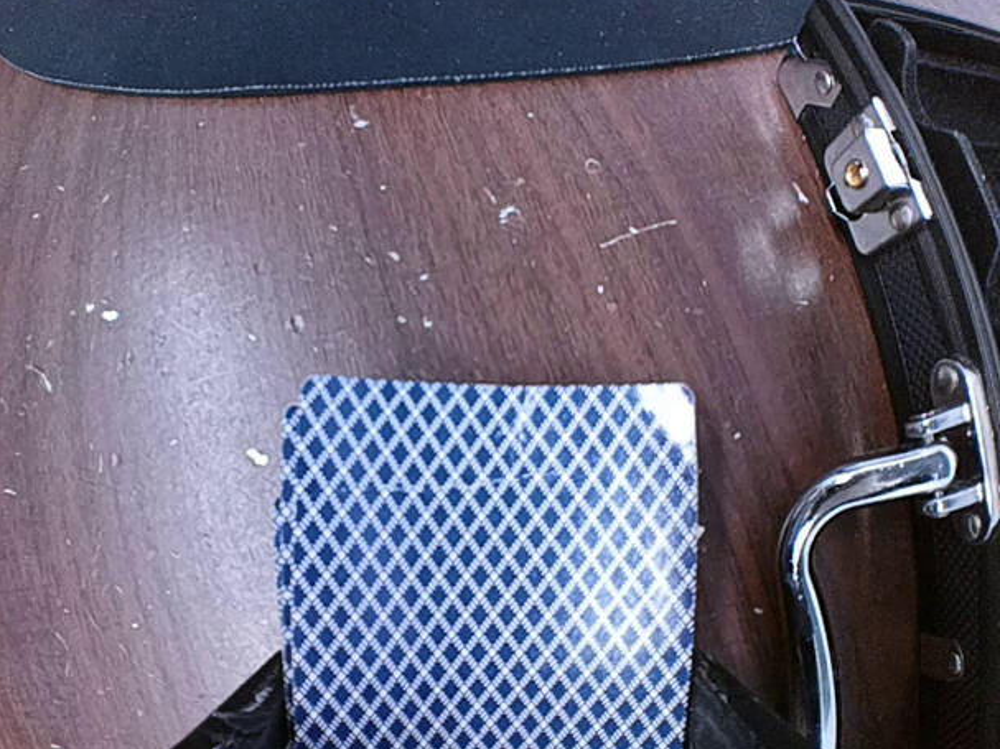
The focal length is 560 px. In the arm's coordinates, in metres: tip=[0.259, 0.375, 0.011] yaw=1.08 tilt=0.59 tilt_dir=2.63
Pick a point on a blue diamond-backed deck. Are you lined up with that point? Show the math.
Blue diamond-backed deck: pixel (490, 568)
Going straight down, the gripper lands at: (489, 683)
Offset right in the picture ≈ -0.001 m
Offset up in the picture ≈ 0.025 m
Picture right, in the arm's axes = (cos(yaw), sin(yaw)) = (cos(1.08), sin(1.08)) = (0.471, 0.882)
Picture up, in the arm's axes = (-sin(yaw), cos(yaw)) = (-0.882, 0.471)
Move = offset right × picture right + offset up × picture up = -0.001 × (0.471, 0.882) + 0.025 × (-0.882, 0.471) = (-0.023, 0.011) m
New position = tip + move = (0.259, 0.375) + (-0.023, 0.011) = (0.236, 0.386) m
Length of the move = √((-0.023)² + 0.011²) = 0.025 m
Lined up (within 0.02 m)? 0.025 ≥ 0.02, so no
